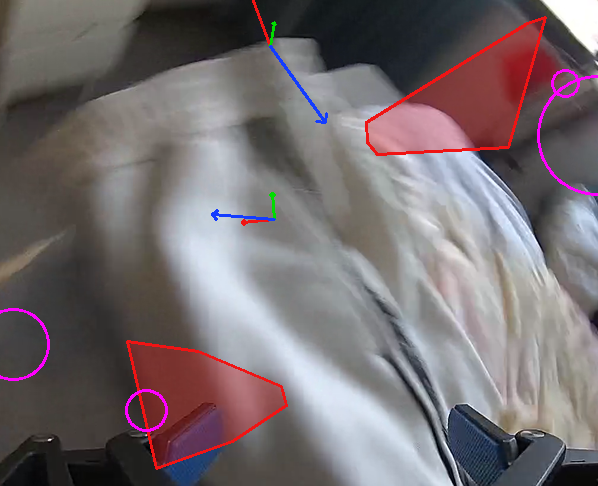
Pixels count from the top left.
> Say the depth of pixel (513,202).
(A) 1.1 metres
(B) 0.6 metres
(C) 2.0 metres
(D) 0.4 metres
B
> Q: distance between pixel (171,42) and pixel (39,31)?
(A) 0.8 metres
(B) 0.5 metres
A
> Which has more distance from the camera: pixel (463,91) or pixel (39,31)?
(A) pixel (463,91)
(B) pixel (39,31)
A
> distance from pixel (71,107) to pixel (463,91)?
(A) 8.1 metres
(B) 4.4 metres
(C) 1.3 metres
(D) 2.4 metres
C
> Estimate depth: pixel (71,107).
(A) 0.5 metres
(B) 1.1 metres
B
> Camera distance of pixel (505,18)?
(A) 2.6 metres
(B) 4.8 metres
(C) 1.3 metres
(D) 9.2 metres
C
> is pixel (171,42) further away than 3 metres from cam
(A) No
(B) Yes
A
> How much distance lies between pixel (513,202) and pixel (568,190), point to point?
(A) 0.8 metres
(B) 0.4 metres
A
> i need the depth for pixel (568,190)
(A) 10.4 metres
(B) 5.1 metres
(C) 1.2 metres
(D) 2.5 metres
C
